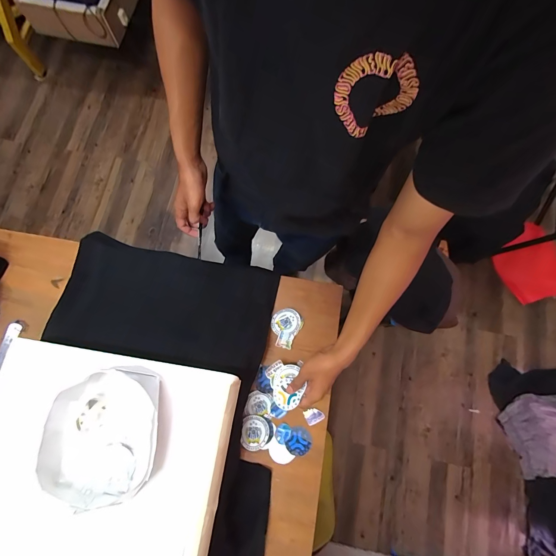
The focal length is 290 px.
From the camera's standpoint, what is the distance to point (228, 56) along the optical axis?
0.28 meters

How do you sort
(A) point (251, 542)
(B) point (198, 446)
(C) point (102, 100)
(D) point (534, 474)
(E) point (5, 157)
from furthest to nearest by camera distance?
(C) point (102, 100), (E) point (5, 157), (D) point (534, 474), (A) point (251, 542), (B) point (198, 446)

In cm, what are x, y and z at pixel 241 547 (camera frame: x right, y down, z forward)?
(-6.8, 51.2, 54.5)

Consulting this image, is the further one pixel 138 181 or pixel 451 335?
pixel 138 181

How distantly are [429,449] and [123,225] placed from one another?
6.264 feet

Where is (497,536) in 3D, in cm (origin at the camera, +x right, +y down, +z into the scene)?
(98.7, 115.9, 128.8)

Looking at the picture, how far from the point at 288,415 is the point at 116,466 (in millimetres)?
326

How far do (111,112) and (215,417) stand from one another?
2.08 m

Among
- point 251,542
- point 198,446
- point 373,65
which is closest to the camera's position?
point 373,65

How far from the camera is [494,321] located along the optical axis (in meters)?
1.47

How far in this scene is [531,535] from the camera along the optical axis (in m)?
1.29

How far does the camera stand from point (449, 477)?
132.6 cm

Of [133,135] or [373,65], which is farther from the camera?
[133,135]

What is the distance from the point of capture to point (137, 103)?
1810mm

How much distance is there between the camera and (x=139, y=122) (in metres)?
1.77

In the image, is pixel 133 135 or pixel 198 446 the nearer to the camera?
pixel 198 446

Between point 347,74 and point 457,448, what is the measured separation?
1.67 meters

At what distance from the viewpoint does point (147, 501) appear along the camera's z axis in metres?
0.44

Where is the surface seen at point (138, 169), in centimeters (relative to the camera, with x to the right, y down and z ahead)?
(-80.7, -62.8, 165.6)

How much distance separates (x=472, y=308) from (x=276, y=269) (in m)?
1.02

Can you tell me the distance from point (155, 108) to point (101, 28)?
413mm

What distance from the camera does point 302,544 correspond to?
56.9 centimetres

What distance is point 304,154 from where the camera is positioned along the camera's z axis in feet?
1.26
